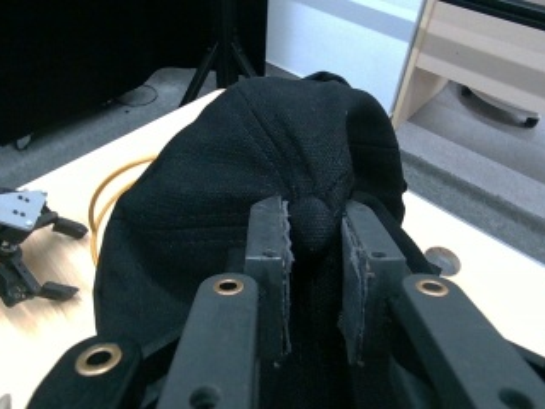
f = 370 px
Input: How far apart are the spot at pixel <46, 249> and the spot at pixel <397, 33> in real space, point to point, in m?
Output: 1.379 metres.
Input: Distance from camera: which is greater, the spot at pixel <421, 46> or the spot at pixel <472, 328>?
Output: The spot at pixel <421, 46>.
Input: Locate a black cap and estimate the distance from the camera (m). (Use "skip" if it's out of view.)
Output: <256, 171>, 0.116 metres
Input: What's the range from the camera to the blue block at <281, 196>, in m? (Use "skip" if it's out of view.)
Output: skip
